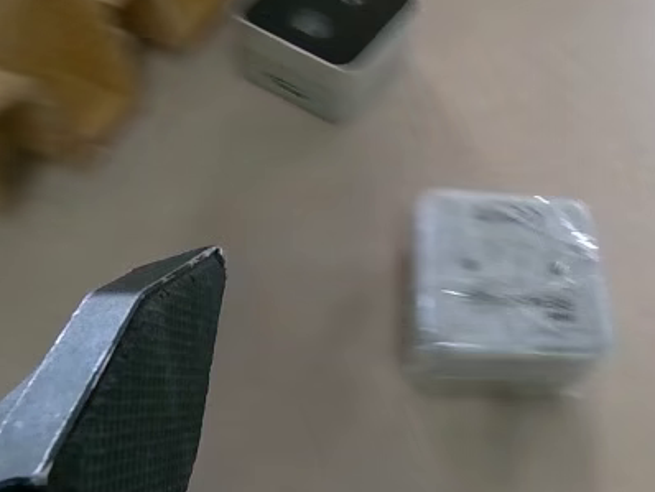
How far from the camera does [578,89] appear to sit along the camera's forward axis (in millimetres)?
197

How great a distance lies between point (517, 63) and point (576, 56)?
2.2 centimetres

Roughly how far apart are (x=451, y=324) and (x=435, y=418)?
0.02m

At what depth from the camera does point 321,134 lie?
0.18 m

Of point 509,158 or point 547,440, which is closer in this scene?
point 547,440

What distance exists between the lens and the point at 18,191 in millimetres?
164

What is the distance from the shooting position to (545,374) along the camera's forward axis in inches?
5.53

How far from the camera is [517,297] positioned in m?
0.14

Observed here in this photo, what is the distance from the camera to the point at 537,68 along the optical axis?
20.0 centimetres

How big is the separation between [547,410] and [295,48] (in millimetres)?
112

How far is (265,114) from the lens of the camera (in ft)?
0.61

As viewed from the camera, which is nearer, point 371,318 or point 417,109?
point 371,318

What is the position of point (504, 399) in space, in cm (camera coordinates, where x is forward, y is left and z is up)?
(14.4, -4.0, -3.4)

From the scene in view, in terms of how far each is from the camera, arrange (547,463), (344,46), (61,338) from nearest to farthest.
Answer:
(61,338), (547,463), (344,46)

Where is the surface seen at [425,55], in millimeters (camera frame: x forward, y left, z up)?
(200, -31, 60)

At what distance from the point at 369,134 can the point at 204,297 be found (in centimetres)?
10.0

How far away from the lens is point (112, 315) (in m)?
0.07

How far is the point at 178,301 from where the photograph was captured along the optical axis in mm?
86

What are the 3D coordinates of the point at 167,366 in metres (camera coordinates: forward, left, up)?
(0.080, 0.019, -0.014)

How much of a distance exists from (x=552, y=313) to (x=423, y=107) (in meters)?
0.08

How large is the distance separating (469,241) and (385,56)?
68 millimetres

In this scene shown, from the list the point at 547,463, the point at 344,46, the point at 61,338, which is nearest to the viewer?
the point at 61,338
